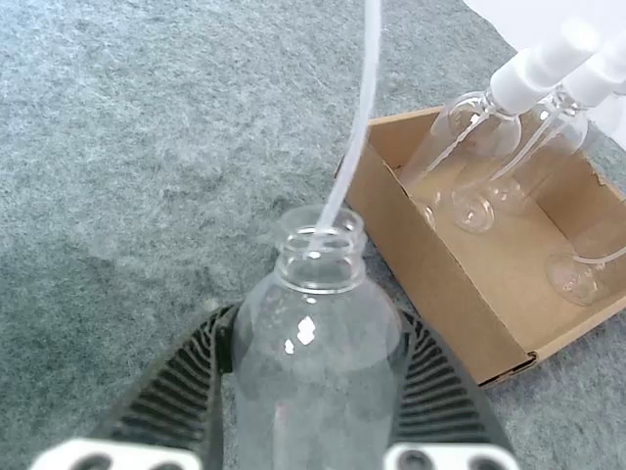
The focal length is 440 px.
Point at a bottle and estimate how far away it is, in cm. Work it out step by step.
Location: (318, 352)
Edges: (234, 337), (400, 337)
Span in pixels = 400 − 234 = 166 px
Real span ≈ 4.2 cm
Depth = focal length × real span / span in pixels = 440 × 4.2 / 166 = 11.1 cm
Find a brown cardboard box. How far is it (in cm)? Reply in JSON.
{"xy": [479, 271], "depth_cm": 28.5}
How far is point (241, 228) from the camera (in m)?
0.252
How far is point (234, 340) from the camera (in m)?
0.114
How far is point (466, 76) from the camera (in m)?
0.410
